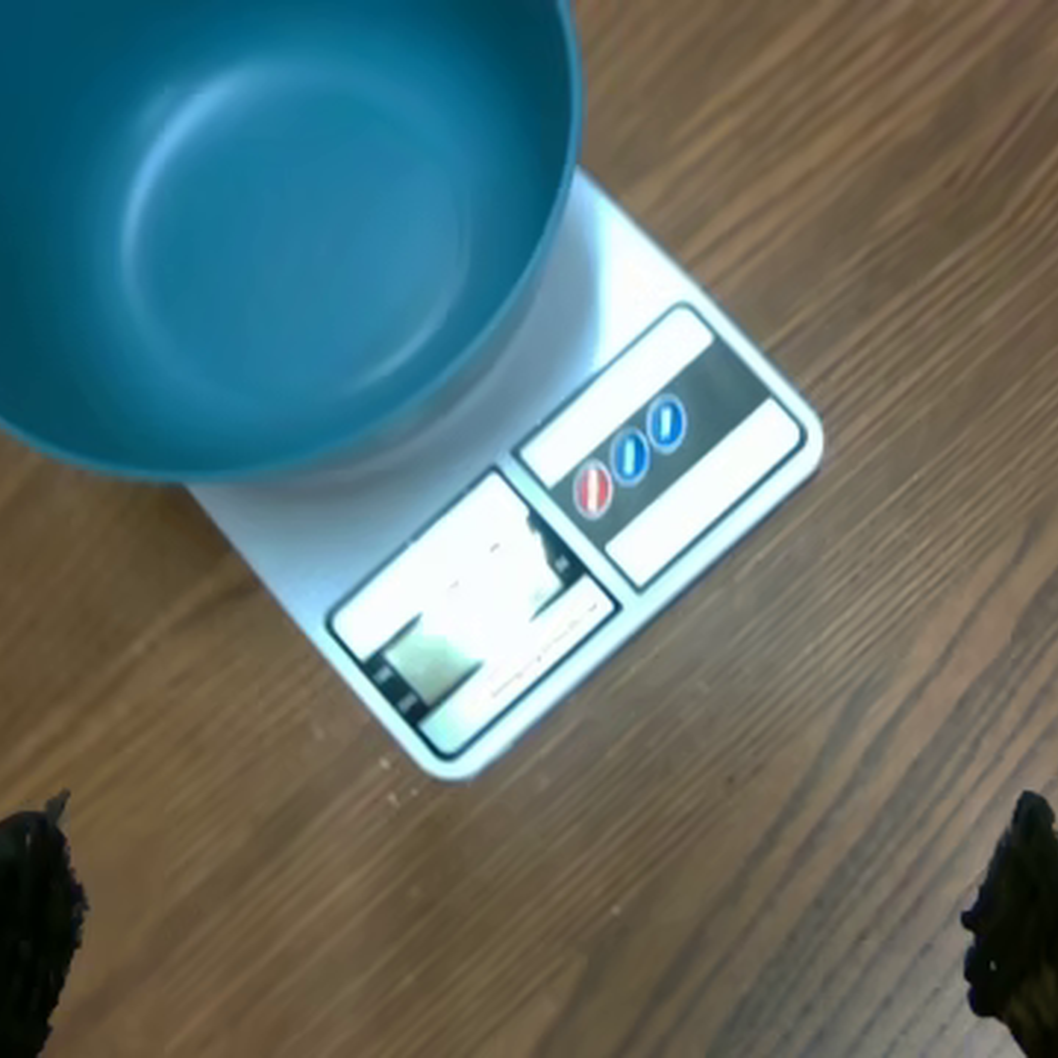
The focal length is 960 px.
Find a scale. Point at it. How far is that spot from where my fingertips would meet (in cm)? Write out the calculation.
Where the fingertips would meet: at (535, 868), depth ≈ 9.5 cm
Scale: at (471, 559), depth ≈ 27.6 cm
Ahead = object depth - fingertip depth = 27.6 - 9.5 = 18.1 cm
Right of the fingertips ≈ -2.0 cm
Down from the fingertips ≈ -2.5 cm
Straight-line distance = sqrt(ahead^2 + right^2 + down^2) = sqrt(18.1^2 + (-2.0)^2 + (-2.5)^2) = 18.4 cm
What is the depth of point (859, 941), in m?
0.268
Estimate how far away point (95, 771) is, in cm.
29.8
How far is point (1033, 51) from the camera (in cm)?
30.3
